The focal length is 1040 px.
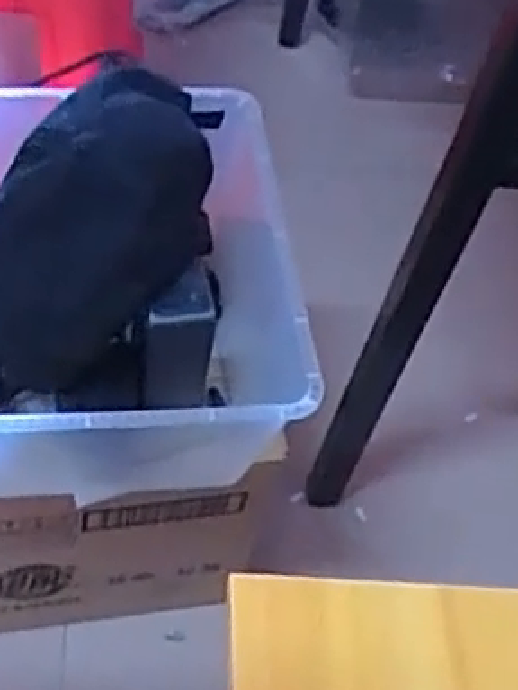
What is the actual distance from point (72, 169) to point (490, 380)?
2.203 feet

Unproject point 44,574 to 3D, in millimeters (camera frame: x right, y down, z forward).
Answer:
(-187, 200, 882)

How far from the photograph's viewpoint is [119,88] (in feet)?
2.398

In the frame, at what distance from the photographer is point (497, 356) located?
1.195 meters

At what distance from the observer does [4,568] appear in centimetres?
85.0

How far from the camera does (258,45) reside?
1.632m

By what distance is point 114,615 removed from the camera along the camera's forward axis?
101.0 centimetres

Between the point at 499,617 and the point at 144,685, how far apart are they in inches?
22.99

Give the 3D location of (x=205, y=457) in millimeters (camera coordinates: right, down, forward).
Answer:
(-38, 78, 720)

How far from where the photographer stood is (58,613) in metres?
0.955

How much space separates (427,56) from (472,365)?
57.9 cm

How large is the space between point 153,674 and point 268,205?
0.473 metres

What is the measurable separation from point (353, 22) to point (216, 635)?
3.320 ft

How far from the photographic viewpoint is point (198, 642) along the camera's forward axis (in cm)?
100.2

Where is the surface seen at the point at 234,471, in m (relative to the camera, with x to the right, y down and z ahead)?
(-0.019, 0.093, 0.759)

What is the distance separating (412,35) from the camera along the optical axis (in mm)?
1577

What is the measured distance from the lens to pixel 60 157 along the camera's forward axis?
2.233ft

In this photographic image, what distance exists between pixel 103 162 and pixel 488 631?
37.6 cm
